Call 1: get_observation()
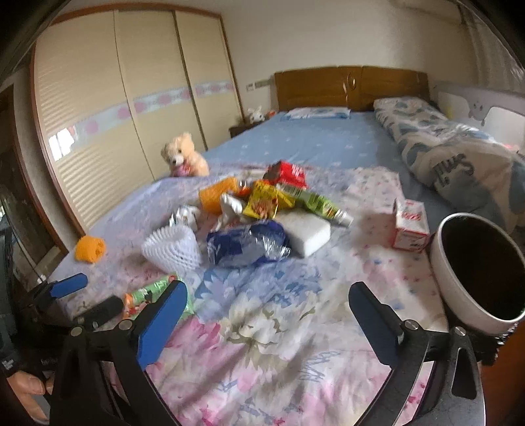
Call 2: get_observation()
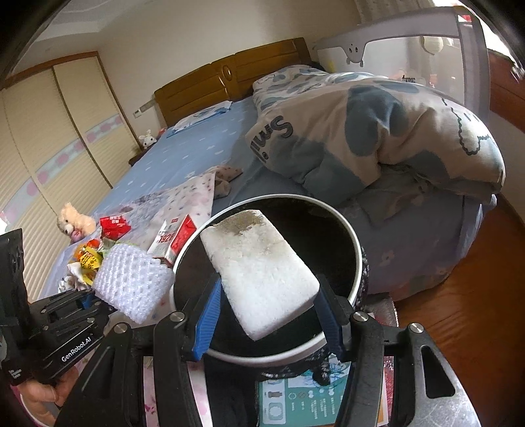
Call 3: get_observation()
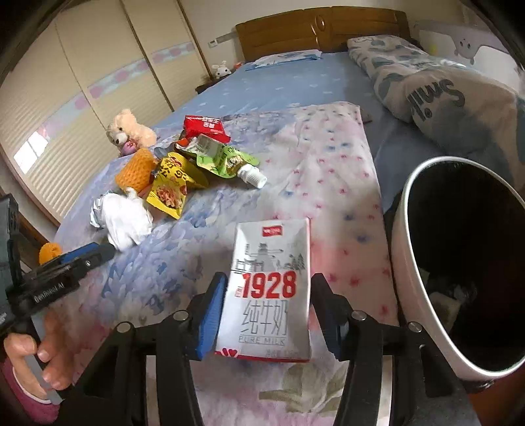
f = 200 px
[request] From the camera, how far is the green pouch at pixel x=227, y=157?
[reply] 0.20 metres.
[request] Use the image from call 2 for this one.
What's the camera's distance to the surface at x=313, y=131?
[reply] 0.32 metres.
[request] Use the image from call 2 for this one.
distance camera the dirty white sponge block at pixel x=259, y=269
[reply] 0.11 metres.
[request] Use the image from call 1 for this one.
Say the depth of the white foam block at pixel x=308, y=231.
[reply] 0.24 metres.
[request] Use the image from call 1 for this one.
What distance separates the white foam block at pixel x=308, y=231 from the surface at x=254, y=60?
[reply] 2.65 metres.
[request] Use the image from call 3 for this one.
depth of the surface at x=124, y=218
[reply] 0.18 metres.
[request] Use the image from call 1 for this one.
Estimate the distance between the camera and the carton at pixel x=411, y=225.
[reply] 0.21 metres.
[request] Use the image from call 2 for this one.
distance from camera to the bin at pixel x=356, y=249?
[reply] 0.17 metres.
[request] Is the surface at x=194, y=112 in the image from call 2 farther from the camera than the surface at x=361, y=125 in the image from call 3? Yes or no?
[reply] Yes.
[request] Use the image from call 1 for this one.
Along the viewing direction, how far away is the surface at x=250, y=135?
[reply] 1.38 metres.
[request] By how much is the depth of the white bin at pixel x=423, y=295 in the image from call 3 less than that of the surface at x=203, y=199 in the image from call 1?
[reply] 0.28 metres.
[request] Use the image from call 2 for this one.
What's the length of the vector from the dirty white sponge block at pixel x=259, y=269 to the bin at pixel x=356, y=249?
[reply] 0.10 metres.
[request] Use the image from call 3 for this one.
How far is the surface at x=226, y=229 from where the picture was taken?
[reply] 0.18 metres.
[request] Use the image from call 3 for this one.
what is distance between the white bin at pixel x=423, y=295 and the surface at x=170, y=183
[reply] 0.23 metres.
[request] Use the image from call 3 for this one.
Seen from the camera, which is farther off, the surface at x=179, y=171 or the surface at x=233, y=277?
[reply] The surface at x=179, y=171.
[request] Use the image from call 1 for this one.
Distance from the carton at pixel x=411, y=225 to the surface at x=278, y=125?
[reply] 1.57 metres.
